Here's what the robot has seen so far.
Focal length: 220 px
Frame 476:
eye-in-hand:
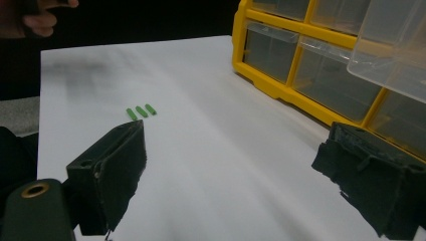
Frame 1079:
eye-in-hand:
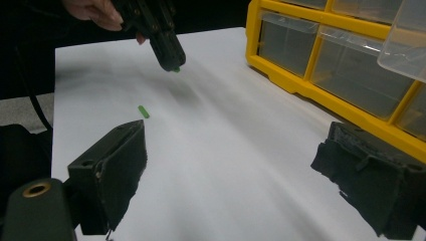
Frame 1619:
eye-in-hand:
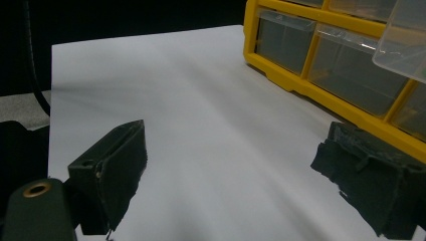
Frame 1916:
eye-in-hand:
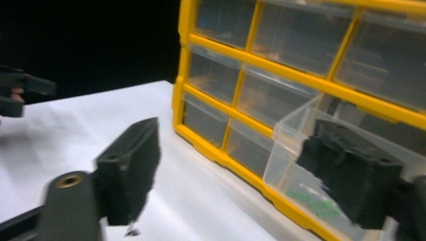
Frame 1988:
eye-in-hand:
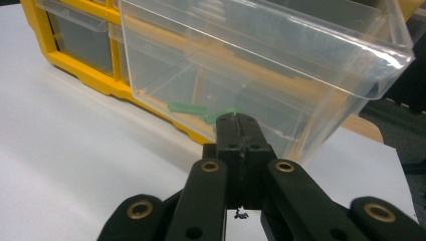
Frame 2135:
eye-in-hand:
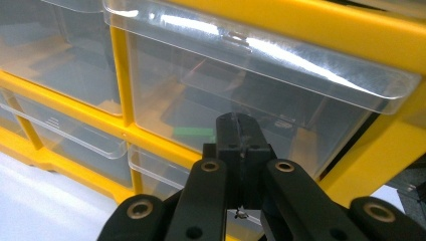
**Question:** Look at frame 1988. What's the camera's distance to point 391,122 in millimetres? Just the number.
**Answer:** 1599

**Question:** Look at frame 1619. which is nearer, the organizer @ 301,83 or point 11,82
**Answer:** organizer @ 301,83

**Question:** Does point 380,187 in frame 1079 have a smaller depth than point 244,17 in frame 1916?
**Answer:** Yes.

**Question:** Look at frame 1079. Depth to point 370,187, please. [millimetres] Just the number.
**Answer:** 72

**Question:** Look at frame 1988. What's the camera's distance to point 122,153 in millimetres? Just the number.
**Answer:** 247

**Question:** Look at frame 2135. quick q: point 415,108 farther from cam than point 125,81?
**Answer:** No.

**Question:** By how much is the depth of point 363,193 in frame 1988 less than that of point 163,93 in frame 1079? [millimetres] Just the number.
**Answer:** 69

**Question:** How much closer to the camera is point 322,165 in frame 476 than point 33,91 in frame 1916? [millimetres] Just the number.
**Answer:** 275

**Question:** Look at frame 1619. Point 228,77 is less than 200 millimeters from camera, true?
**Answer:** No.

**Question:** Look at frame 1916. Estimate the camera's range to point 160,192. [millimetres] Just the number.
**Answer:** 347

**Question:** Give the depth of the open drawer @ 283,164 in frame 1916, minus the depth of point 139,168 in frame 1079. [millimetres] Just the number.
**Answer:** 122

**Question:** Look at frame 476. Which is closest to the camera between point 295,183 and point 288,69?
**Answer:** point 295,183

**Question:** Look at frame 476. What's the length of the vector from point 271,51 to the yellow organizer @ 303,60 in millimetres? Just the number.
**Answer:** 64

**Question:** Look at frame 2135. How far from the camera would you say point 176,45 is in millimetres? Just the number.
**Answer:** 89

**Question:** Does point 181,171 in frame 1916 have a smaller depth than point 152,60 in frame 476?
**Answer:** Yes.

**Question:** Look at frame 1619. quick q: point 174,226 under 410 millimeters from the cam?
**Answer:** Yes.

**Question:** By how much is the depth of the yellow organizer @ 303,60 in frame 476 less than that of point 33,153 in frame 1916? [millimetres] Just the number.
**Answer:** 59

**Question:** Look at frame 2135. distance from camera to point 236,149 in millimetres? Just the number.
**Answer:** 81

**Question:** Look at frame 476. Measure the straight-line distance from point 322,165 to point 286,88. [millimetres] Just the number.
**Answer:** 269

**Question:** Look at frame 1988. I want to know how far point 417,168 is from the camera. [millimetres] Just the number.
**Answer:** 1050

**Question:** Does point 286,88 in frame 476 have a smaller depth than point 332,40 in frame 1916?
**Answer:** No.

